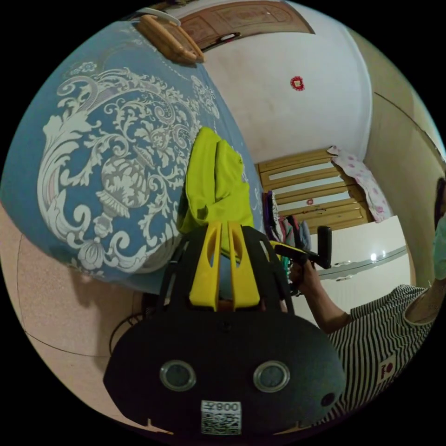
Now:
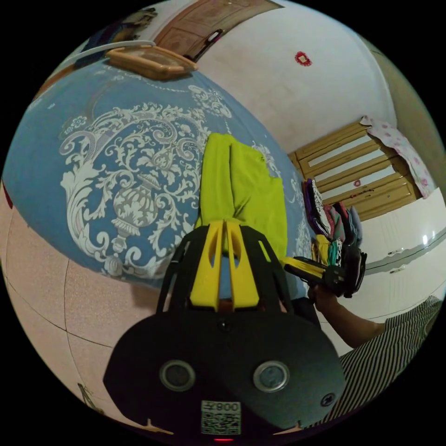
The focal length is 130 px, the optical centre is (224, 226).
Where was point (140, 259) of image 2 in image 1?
[128, 248]
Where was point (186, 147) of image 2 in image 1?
[180, 133]
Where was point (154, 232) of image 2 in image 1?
[145, 216]
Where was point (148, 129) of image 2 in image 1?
[151, 102]
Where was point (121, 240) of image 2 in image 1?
[106, 221]
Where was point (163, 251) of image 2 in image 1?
[154, 240]
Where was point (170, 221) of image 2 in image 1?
[161, 207]
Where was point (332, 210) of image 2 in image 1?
[285, 222]
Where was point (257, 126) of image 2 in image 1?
[237, 133]
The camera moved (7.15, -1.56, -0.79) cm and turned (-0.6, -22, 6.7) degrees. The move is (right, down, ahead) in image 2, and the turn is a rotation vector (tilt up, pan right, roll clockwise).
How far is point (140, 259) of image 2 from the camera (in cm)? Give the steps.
Match in image 1: (128, 248)
Lens distortion: too large to triangulate
Depth by eye ≈ 16.7 cm
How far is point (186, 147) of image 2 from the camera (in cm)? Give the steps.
Match in image 1: (180, 133)
Lens distortion: too large to triangulate
Depth by eye ≈ 28.7 cm
